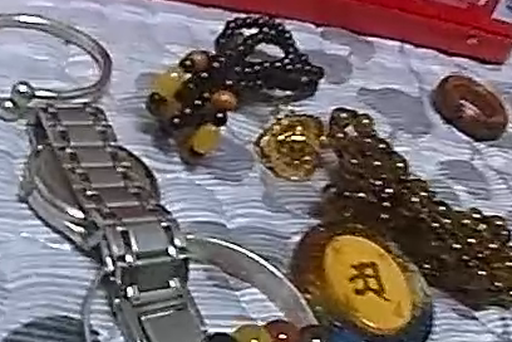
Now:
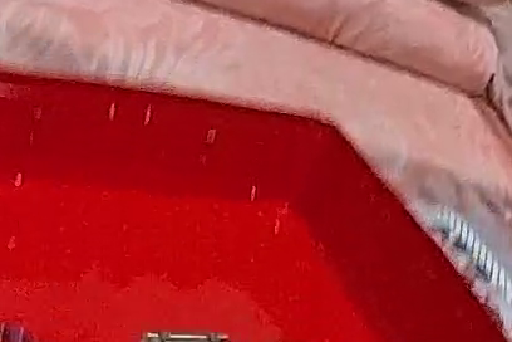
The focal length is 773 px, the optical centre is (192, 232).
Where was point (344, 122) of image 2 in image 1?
out of view
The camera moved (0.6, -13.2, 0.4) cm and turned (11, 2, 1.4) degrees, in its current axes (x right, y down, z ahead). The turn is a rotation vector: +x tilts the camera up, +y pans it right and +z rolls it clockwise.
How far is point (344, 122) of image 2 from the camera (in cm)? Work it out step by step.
Same point in image 1: out of view, so can't triangulate
Depth by eye ≈ 86.3 cm
